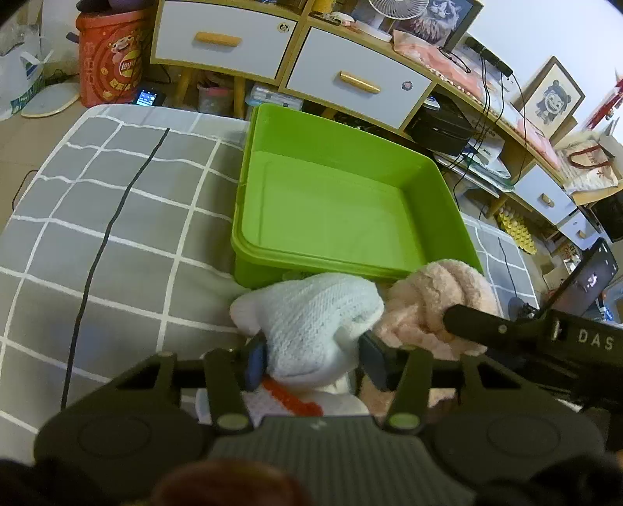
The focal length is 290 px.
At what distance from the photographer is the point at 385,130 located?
2.825 feet

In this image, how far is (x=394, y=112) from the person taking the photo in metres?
0.74

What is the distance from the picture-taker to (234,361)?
0.295ft

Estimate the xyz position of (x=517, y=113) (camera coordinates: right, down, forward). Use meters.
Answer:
(0.720, -0.559, 0.756)

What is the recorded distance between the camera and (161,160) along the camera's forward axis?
0.26 metres

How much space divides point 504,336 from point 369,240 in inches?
8.26

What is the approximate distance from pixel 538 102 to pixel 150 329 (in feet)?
4.80

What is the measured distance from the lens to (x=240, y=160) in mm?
310

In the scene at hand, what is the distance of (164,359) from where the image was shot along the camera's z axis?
81 millimetres

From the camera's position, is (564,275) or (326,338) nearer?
(326,338)

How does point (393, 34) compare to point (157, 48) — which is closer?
point (157, 48)

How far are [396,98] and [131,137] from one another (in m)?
0.70

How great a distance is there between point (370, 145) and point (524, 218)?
57.51 inches

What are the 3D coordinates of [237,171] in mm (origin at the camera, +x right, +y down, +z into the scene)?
(-89, -107, 299)

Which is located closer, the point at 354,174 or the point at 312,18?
the point at 354,174

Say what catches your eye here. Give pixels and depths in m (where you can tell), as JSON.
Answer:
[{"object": "red tub", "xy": [109, 66], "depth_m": 0.551}, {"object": "pale blue knit sock", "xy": [312, 319], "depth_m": 0.129}, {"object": "stand", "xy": [588, 280]}, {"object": "empty green bin", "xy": [331, 210], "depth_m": 0.323}, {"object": "black cable", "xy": [109, 229]}]

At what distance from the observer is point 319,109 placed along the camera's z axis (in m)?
0.79

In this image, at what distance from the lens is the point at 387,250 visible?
0.33m
